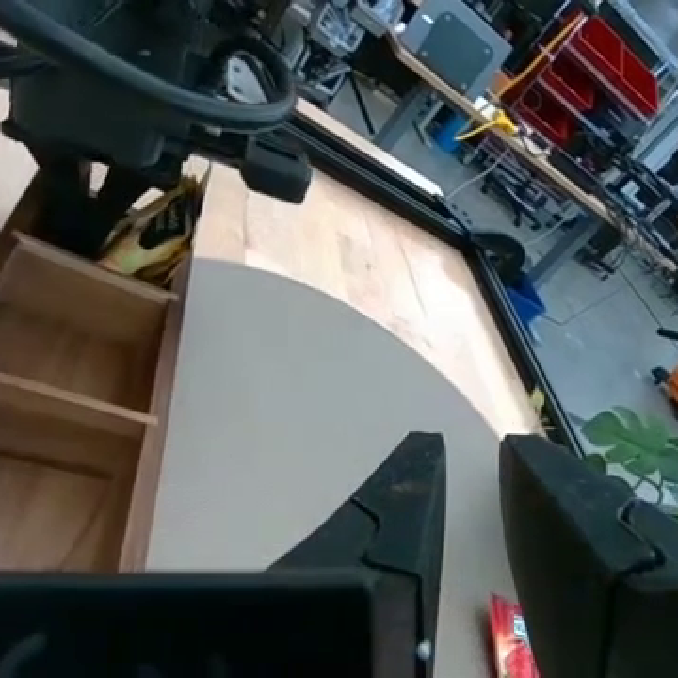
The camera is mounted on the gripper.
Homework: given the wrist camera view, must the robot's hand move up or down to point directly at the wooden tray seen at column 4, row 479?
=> down
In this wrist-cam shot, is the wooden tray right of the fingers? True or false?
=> false
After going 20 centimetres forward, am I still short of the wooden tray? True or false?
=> false
